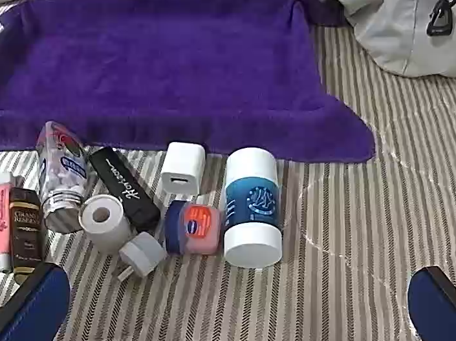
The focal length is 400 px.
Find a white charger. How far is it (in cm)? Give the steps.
Location: (182, 168)
Endpoints: (161, 166), (204, 172)
Size in the image = sqrt((204 - 161)**2 + (172 - 166)**2) = 43 px
True size ~ 3.0 cm
Distance from the camera = focal length * true size / size in the image = 400 * 3.0 / 43 = 27.9 cm
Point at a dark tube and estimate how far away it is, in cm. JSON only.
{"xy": [26, 226], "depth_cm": 25.0}
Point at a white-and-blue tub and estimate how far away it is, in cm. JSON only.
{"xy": [252, 207], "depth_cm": 24.2}
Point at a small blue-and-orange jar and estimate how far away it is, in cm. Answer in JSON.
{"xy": [191, 226], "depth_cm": 24.9}
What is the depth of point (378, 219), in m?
0.275
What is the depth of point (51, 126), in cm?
27.8
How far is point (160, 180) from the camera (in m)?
0.295
